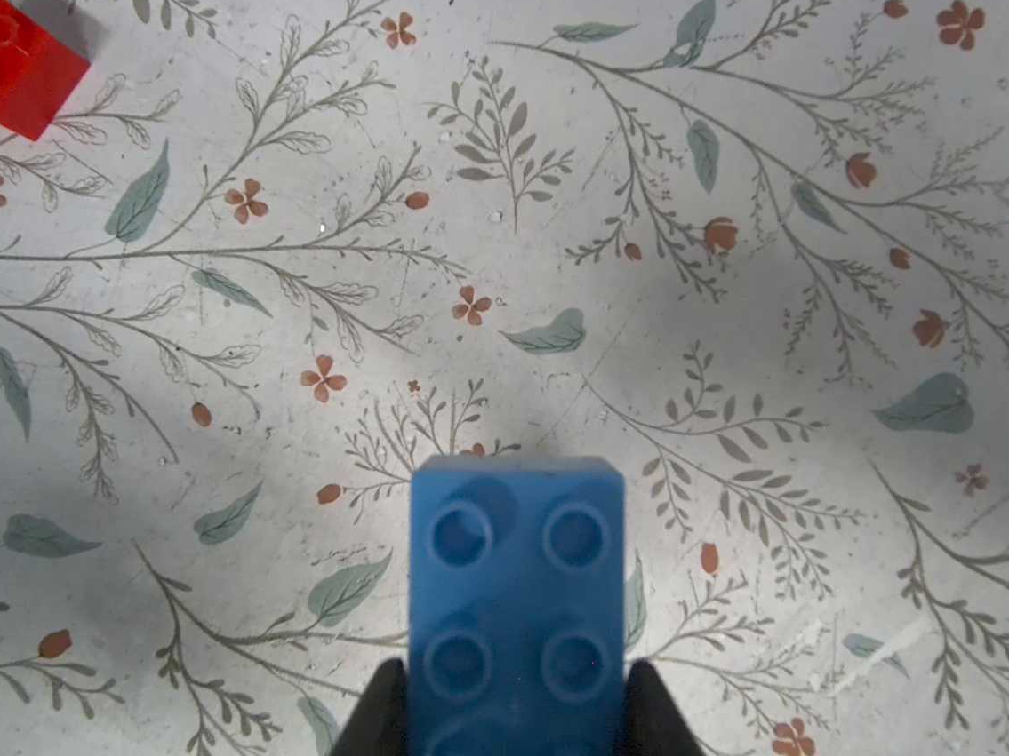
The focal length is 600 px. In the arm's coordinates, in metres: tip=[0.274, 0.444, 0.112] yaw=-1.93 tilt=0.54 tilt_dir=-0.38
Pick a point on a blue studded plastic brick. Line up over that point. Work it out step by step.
Blue studded plastic brick: pixel (516, 577)
Going straight down, the gripper lands at: (527, 695)
Gap right in the picture ~ -0.002 m
Gap up in the picture ~ 0.022 m
Picture right, in the arm's axes = (cos(yaw), sin(yaw)) = (cos(-1.93), sin(-1.93)) = (-0.352, -0.936)
Picture up, in the arm's axes = (-sin(yaw), cos(yaw)) = (0.936, -0.352)
Move = gap right * picture right + gap up * picture up = -0.002 * (-0.352, -0.936) + 0.022 * (0.936, -0.352) = (0.021, -0.006) m
Goal = tip + move = (0.274, 0.444) + (0.021, -0.006) = (0.295, 0.438) m
Distance to move = sqrt(0.021**2 + (-0.006)**2) = 0.022 m
Lined up already (within 0.02 m)? 0.022 >= 0.02, so no
